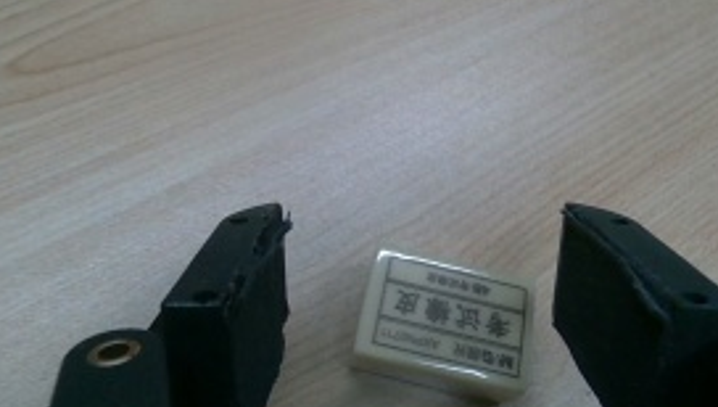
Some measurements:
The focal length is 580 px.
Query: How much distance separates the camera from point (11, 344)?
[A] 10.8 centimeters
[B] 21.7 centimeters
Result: [A]
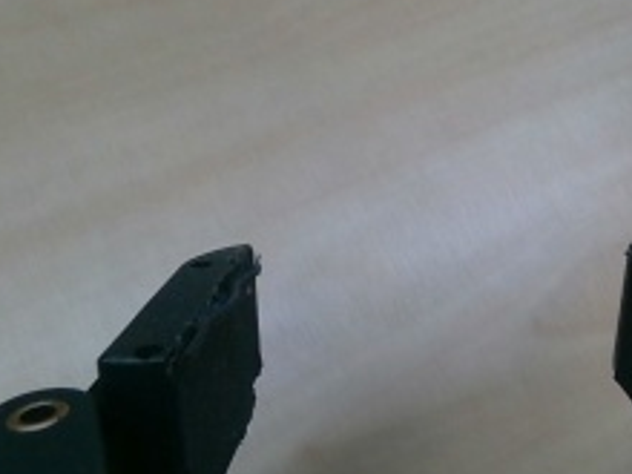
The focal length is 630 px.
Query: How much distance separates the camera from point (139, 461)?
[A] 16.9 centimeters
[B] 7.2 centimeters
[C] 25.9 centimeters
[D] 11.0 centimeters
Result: [B]
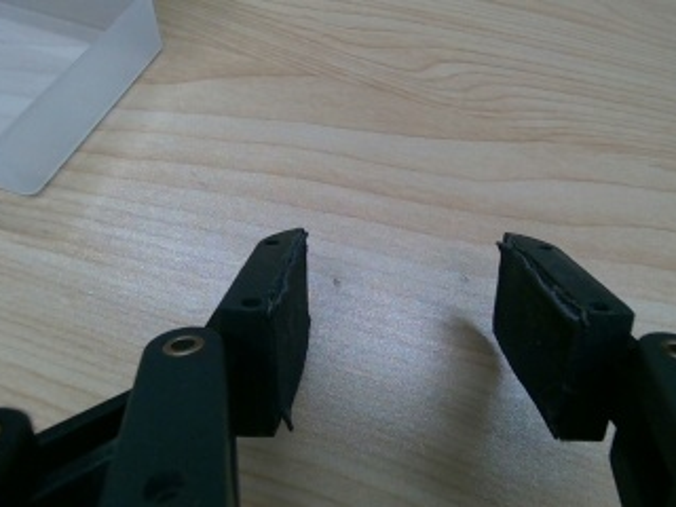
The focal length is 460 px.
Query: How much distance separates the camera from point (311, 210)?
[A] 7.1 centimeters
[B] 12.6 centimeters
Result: [B]
